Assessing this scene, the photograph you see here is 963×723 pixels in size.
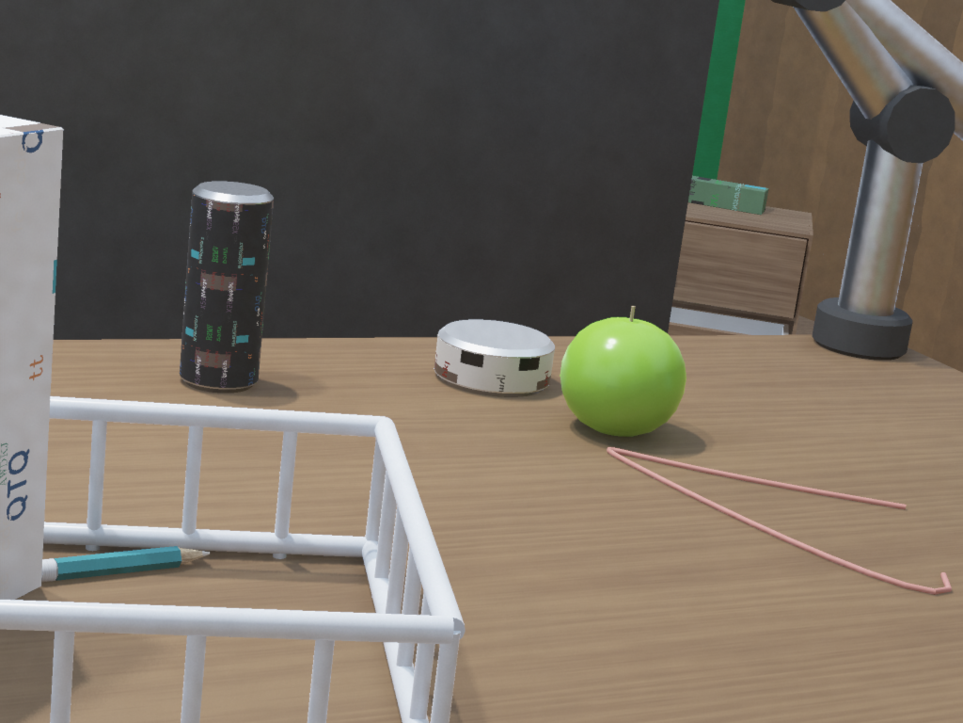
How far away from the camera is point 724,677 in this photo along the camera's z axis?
77.3cm

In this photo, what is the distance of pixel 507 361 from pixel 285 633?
56.4cm

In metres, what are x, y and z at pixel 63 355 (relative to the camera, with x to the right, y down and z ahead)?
(-0.288, -0.004, 1.132)

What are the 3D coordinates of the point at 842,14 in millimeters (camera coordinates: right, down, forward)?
(286, -275, 1303)

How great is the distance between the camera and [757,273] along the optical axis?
2578 millimetres

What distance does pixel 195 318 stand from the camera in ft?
3.543

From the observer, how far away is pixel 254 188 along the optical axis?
1.084m

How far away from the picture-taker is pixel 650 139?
174.0 centimetres

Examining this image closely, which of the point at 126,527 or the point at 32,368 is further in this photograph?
the point at 126,527

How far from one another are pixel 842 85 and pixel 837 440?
3860 millimetres

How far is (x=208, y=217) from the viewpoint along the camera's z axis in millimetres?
1059

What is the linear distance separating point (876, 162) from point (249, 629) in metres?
0.908

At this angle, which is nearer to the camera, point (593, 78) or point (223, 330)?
point (223, 330)

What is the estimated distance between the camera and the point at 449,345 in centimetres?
116.2

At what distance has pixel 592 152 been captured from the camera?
5.626 feet

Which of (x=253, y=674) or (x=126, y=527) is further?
(x=126, y=527)

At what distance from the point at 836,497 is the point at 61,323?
80.0cm
